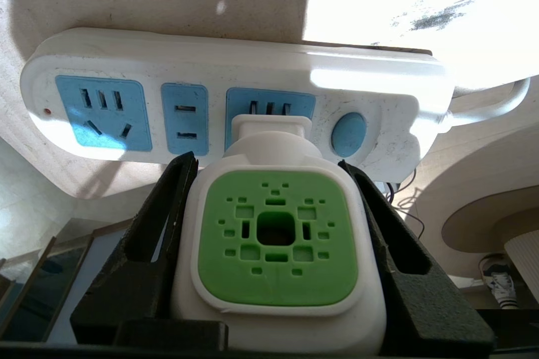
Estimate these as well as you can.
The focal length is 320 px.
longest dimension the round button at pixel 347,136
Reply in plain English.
Roughly 0.021 meters at its longest.
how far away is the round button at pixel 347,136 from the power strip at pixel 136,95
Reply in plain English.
About 0.094 meters.
